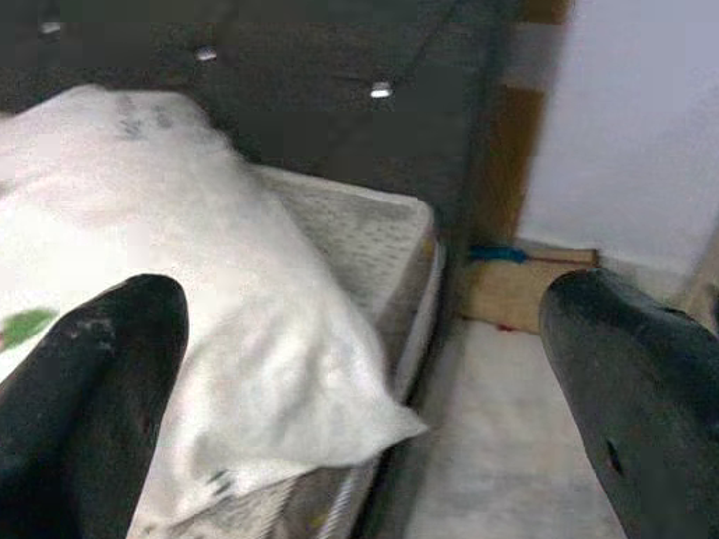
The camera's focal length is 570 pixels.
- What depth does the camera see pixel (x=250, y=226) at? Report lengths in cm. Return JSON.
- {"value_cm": 53.1}
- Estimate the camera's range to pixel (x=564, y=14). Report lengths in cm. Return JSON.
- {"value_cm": 98.4}
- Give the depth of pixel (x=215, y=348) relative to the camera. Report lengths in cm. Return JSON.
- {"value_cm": 44.8}
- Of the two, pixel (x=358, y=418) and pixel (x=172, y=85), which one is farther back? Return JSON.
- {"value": "pixel (x=172, y=85)"}
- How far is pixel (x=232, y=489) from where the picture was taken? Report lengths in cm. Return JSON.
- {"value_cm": 46.9}
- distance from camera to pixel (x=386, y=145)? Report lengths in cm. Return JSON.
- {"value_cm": 80.5}
